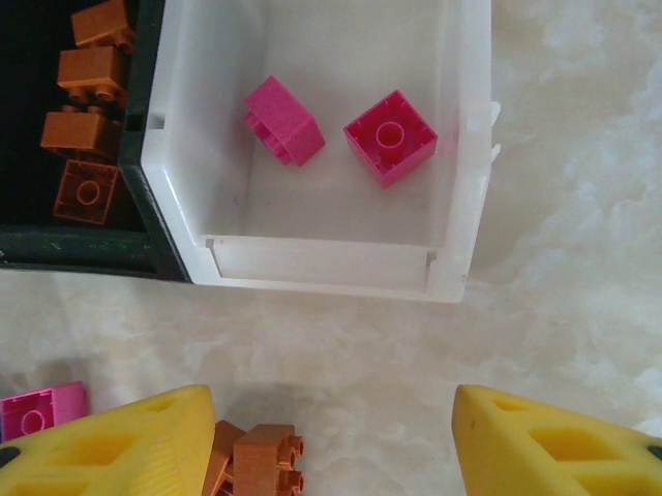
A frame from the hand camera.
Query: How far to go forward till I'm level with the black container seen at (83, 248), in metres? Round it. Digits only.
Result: 0.10
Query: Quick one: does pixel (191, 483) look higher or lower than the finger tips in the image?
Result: Lower
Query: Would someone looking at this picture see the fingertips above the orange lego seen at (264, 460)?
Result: Yes
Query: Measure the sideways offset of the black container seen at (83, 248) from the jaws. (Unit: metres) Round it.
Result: 0.12 to the left
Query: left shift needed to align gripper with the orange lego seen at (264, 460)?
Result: Yes
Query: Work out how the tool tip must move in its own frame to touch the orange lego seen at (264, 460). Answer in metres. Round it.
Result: 0.03 to the left, 0.08 down, 0.05 forward
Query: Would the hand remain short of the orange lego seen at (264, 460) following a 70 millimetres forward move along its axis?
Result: No
